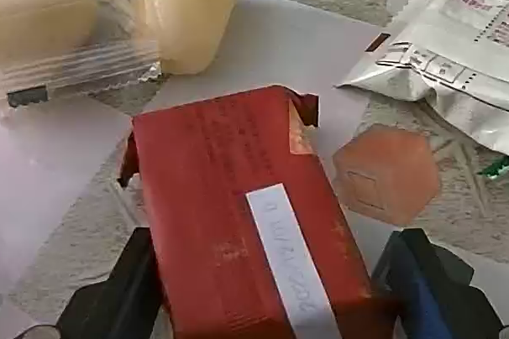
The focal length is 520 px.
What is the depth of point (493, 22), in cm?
14.3
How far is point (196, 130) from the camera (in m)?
0.119
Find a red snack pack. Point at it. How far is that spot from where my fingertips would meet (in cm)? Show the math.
Where the fingertips would meet: at (275, 246), depth ≈ 12.9 cm
Red snack pack: at (275, 305), depth ≈ 9.2 cm
Forward = object depth − fingertip depth = 9.2 − 12.9 = -3.7 cm
Right of the fingertips ≈ 0.0 cm
Down from the fingertips ≈ 0.1 cm
Distance = √(forward² + right² + down²) = √((-3.7)² + 0.0² + 0.1²) = 3.7 cm
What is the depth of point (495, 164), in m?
0.134
